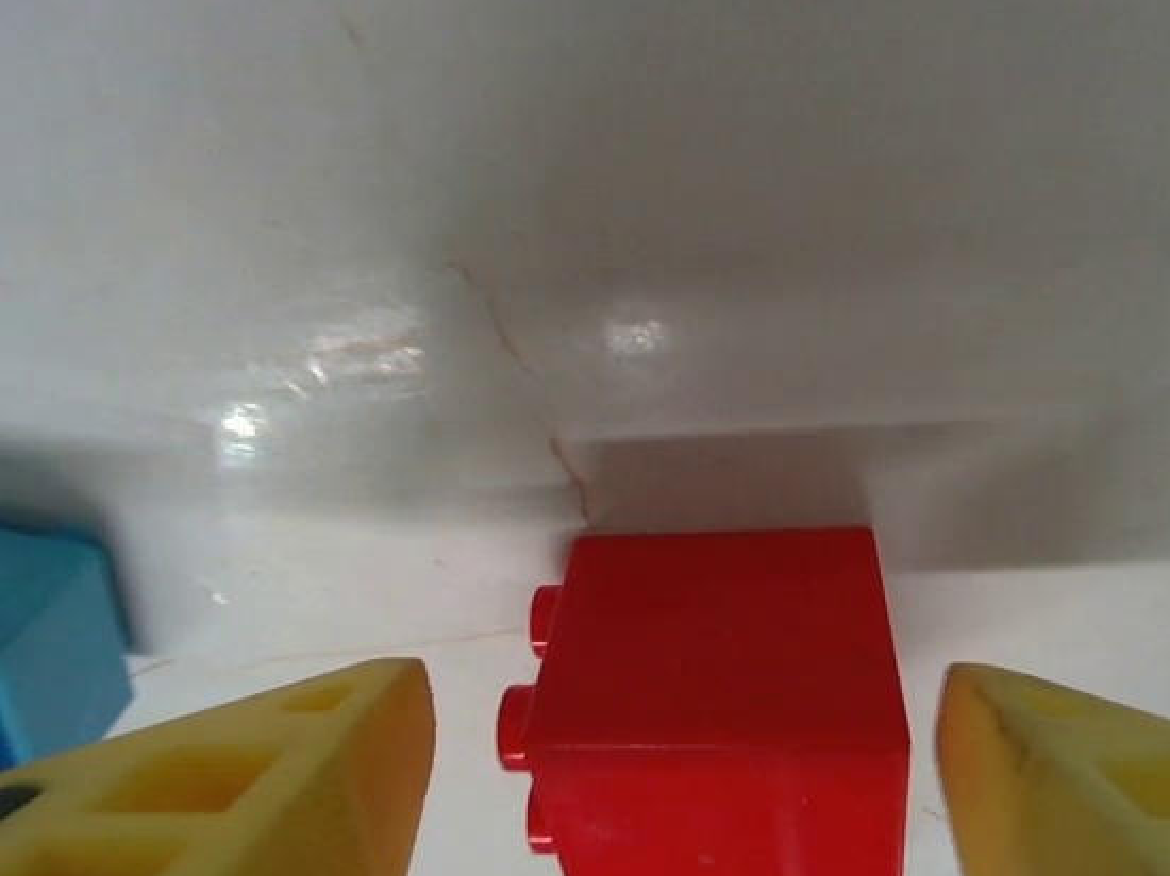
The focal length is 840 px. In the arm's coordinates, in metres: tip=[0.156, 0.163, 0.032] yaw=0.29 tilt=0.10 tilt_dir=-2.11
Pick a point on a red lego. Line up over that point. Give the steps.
Red lego: at (707, 734)
Where the gripper would land: (688, 702)
Offset right in the picture ≈ 0.003 m
Offset up in the picture ≈ 0.006 m (as if seen from straight overhead; perspective puts the point's pixel below the landing spot)
Picture right, in the arm's axes = (cos(yaw), sin(yaw)) = (cos(0.29), sin(0.29)) = (0.958, 0.286)
Picture up, in the arm's axes = (-sin(yaw), cos(yaw)) = (-0.286, 0.958)
Move = offset right × picture right + offset up × picture up = 0.003 × (0.958, 0.286) + 0.006 × (-0.286, 0.958) = (0.001, 0.007) m
Target = tip + move = (0.156, 0.163) + (0.001, 0.007) = (0.157, 0.170) m
Length of the move = √(0.001² + 0.007²) = 0.007 m
Lined up before moving (within 0.02 m)? 0.007 < 0.02, so yes
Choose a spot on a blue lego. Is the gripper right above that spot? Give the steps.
Blue lego: at (64, 670)
Where the gripper would land: (688, 702)
Offset right in the picture ≈ -0.082 m
Offset up in the picture ≈ -0.009 m (as if seen from straight overhead; perspective puts the point's pixel above the landing spot)
Picture right, in the arm's axes = (cos(yaw), sin(yaw)) = (cos(0.29), sin(0.29)) = (0.958, 0.286)
Picture up, in the arm's axes = (-sin(yaw), cos(yaw)) = (-0.286, 0.958)
Move = offset right × picture right + offset up × picture up = -0.082 × (0.958, 0.286) + (-0.009) × (-0.286, 0.958) = (-0.076, -0.032) m
Target = tip + move = (0.156, 0.163) + (-0.076, -0.032) = (0.080, 0.131) m
Length of the move = √((-0.076)² + (-0.032)²) = 0.082 m
Lined up (within 0.02 m)? 0.082 ≥ 0.02, so no
